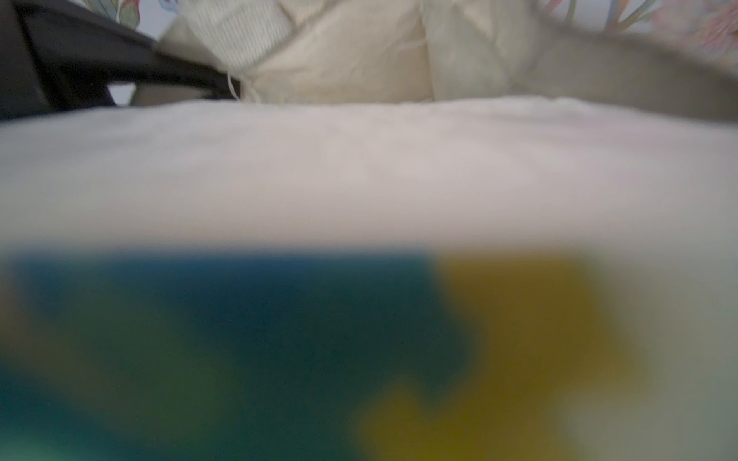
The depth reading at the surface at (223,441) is 5.7 centimetres.
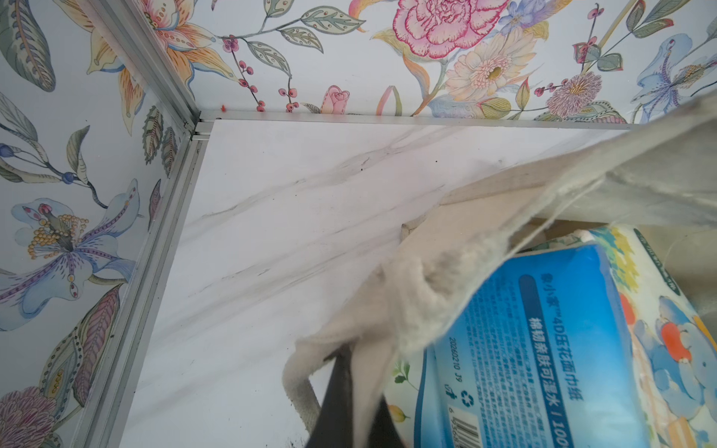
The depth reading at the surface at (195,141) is 45.1 centimetres.
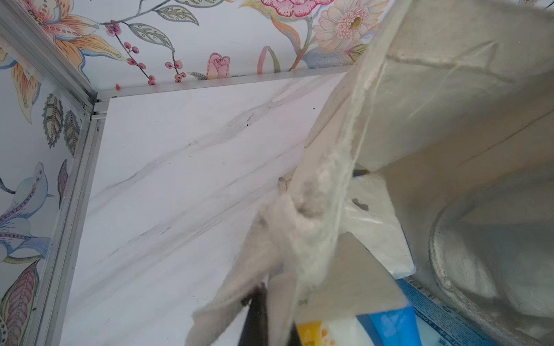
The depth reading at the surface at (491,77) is 13.7 centimetres.
